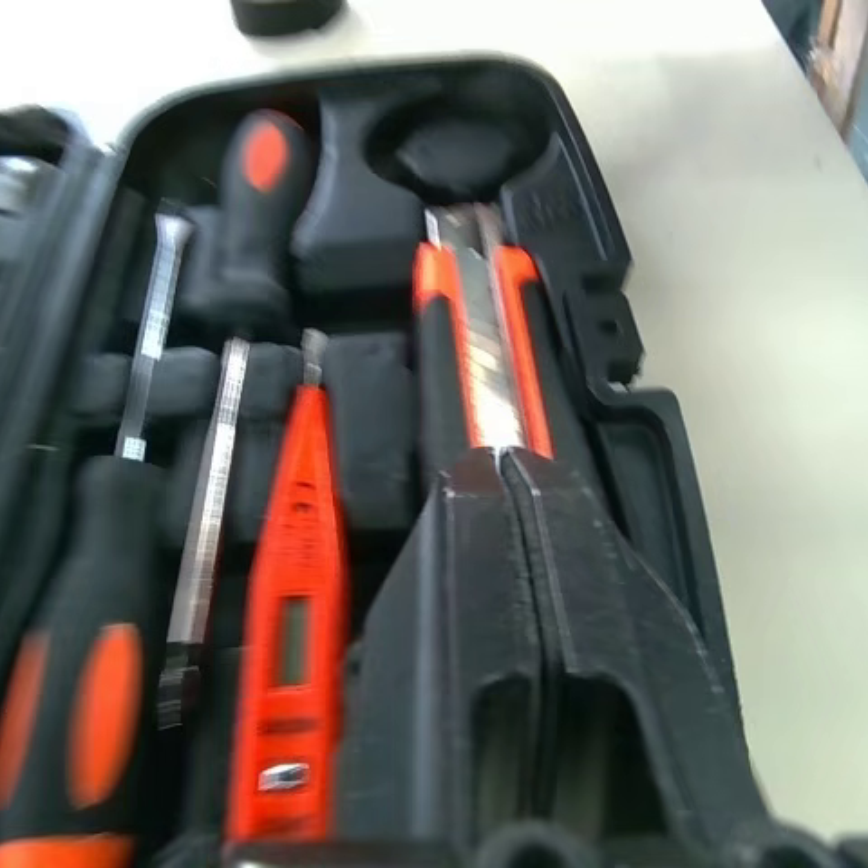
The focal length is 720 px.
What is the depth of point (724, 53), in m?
0.259
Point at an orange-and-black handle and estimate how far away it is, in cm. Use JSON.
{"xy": [62, 796], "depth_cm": 11.3}
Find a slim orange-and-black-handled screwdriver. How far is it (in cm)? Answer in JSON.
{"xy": [286, 731], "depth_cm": 11.3}
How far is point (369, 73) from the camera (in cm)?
21.2
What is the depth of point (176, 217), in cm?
20.2
